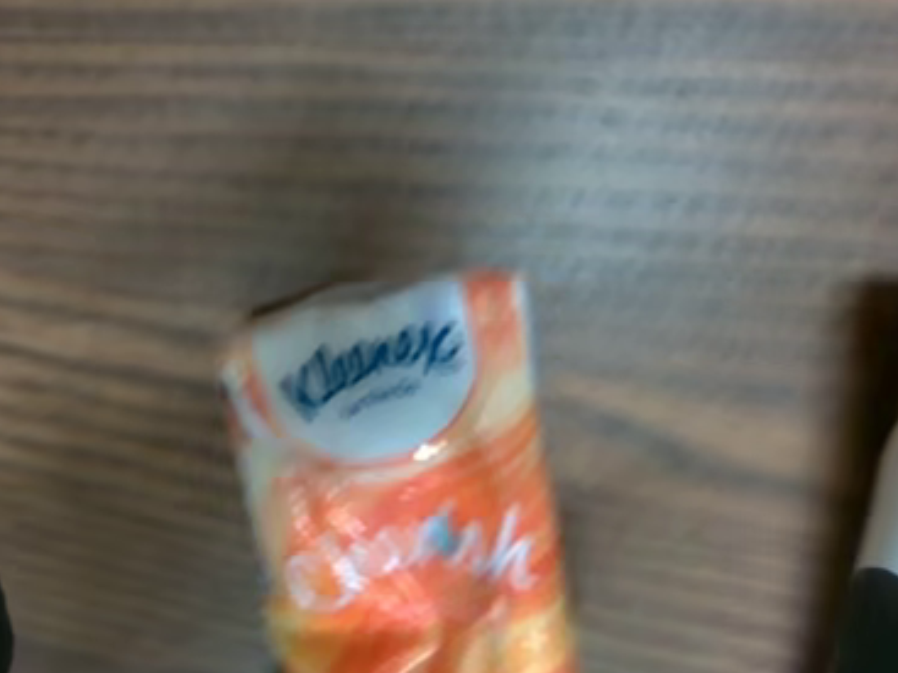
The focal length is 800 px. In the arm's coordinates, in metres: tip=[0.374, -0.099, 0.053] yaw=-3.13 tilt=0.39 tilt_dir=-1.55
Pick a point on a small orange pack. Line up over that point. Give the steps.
Small orange pack: at (378, 378)
Going straight down, the gripper lands at: (406, 533)
Error right in the picture ≈ -0.005 m
Error up in the picture ≈ 0.025 m
Picture right, in the arm's axes = (cos(yaw), sin(yaw)) = (cos(-3.13), sin(-3.13)) = (-1.000, -0.012)
Picture up, in the arm's axes = (-sin(yaw), cos(yaw)) = (0.012, -1.000)
Move = error right × picture right + error up × picture up = -0.005 × (-1.000, -0.012) + 0.025 × (0.012, -1.000) = (0.005, -0.025) m
New position = tip + move = (0.374, -0.099) + (0.005, -0.025) = (0.379, -0.124) m
Length of the move = √(0.005² + (-0.025)²) = 0.025 m
Lined up before the move (within 0.02 m)? 0.025 ≥ 0.02, so no
